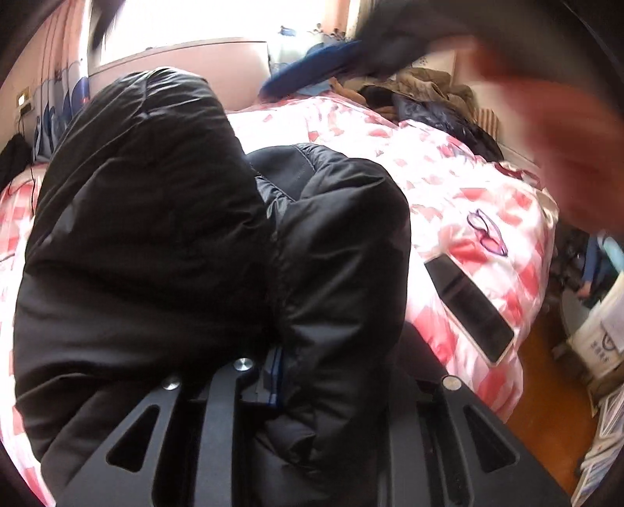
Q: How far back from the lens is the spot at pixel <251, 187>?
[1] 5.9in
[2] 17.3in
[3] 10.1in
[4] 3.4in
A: 4
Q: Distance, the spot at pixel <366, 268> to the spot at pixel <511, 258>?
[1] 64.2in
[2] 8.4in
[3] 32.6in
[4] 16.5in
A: 4
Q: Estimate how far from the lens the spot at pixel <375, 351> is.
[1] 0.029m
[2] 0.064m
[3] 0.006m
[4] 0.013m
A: 2
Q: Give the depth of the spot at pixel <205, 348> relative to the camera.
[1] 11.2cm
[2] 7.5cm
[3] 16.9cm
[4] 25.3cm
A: 2
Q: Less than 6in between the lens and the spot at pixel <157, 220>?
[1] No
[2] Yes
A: 2
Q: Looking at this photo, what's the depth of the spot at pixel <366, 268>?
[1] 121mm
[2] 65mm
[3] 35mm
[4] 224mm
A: 2
